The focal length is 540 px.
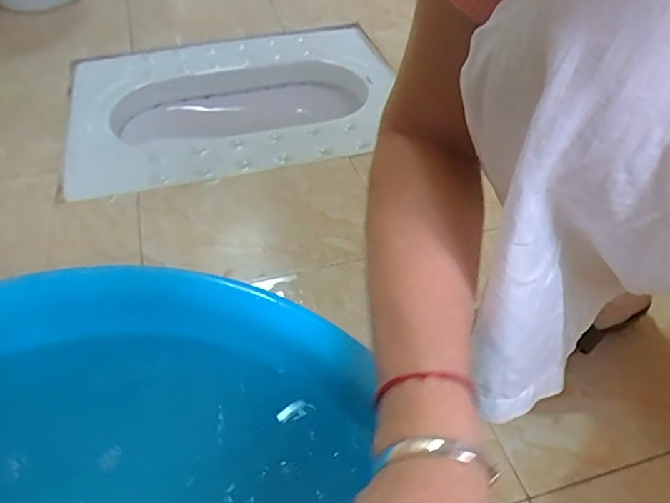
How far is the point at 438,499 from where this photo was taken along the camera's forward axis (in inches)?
7.83

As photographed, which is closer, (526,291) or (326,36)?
(526,291)

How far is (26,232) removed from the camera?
66.8 centimetres

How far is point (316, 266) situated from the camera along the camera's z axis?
63.0 cm

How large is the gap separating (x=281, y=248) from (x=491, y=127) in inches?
17.07

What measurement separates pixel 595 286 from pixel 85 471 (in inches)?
15.71

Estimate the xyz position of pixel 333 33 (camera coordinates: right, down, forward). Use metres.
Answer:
(-0.002, -0.450, 1.109)

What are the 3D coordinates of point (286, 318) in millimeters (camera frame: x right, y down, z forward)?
(-33, 46, 371)

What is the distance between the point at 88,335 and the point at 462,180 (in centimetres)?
28.7

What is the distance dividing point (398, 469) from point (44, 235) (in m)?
0.60

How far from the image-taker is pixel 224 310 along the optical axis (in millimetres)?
385

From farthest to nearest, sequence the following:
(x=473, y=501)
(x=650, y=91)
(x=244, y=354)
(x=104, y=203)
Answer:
(x=104, y=203), (x=244, y=354), (x=473, y=501), (x=650, y=91)

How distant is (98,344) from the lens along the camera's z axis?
395 mm

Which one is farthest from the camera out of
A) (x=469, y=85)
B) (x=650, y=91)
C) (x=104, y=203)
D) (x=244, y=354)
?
(x=104, y=203)

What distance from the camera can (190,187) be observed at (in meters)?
0.74

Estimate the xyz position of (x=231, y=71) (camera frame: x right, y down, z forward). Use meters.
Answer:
(-0.197, -0.343, 1.026)

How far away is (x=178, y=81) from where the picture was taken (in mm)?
1000

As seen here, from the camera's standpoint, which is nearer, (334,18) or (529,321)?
(529,321)

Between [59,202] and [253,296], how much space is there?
0.45 metres

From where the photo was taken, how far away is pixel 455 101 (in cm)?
31.9

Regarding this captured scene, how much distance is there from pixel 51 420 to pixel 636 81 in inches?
15.55

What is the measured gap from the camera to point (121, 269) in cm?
39.1

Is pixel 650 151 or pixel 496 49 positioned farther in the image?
pixel 496 49
